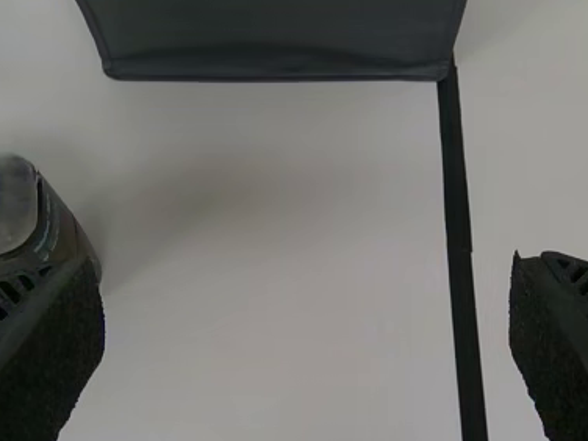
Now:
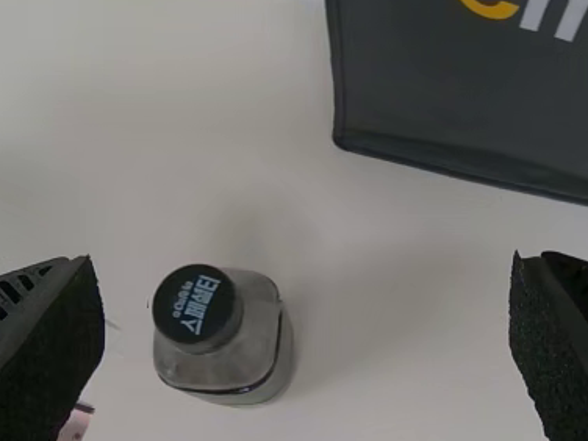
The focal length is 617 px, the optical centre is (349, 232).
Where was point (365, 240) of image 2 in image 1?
[150, 150]
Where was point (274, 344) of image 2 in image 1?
[36, 210]
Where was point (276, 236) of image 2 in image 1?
[66, 166]
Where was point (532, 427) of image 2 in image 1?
[327, 267]
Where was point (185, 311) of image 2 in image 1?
out of view
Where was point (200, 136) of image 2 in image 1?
out of view
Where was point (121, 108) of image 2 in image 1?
out of view
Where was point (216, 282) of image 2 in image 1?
out of view
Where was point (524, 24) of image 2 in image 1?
out of view
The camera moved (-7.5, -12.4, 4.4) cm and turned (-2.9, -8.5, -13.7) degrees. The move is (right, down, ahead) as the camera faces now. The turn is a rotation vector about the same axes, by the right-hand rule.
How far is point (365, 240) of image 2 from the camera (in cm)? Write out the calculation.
Same point in image 1: (150, 150)
Lens distortion: small
Without the rotation = (150, 150) rotated by (2.9, 8.5, 13.7) degrees = (273, 88)
Parallax in y = 88 - 240 = -152 px
Pixels from centre = 88 - 232 = -144 px
Depth = (focal length * move down - pixels from centre * move ahead) / parallax = (617 * (-12.4) - (-144) * 4.4) / (-152) = (-7650.8 - (-633.6)) / (-152) = -7017.2 / (-152) = 46.2 cm
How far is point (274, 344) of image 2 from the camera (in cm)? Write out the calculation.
Same point in image 1: (36, 210)
Lens distortion: small
Without the rotation = (36, 210) rotated by (2.9, 8.5, 13.7) degrees = (158, 122)
Parallax in y = 122 - 344 = -222 px
Pixels from centre = 122 - 232 = -110 px
Depth = (focal length * move down - pixels from centre * move ahead) / parallax = (617 * (-12.4) - (-110) * 4.4) / (-222) = (-7650.8 - (-484)) / (-222) = -7166.8 / (-222) = 32.3 cm
